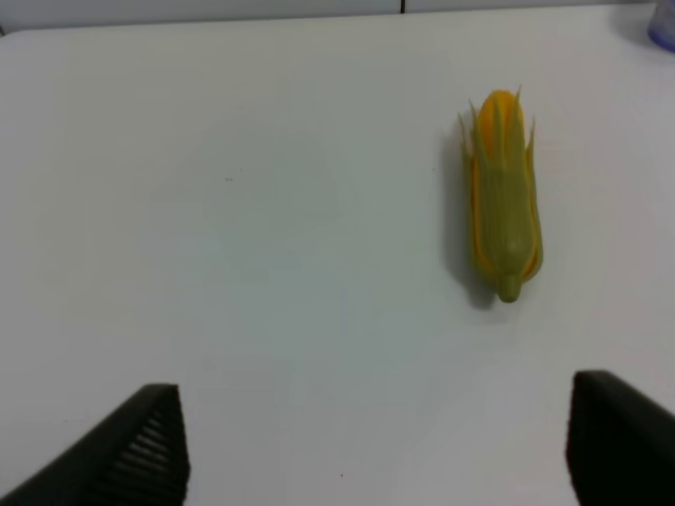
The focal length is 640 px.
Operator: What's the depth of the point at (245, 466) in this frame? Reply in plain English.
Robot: Looks like 36 cm.
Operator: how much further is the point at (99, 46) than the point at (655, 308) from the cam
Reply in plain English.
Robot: Approximately 19 cm.
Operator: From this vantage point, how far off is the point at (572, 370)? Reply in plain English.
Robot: Approximately 39 cm.
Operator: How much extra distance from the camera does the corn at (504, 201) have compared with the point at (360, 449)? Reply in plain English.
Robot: Depth difference is 7 cm.
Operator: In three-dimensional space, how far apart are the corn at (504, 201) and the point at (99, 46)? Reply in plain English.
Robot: approx 42 cm
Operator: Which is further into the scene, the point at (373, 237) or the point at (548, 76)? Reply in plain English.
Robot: the point at (548, 76)
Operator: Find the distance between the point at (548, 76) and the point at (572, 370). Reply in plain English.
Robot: It comes to 30 cm.
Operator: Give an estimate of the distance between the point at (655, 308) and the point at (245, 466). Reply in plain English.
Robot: The distance is about 28 cm.
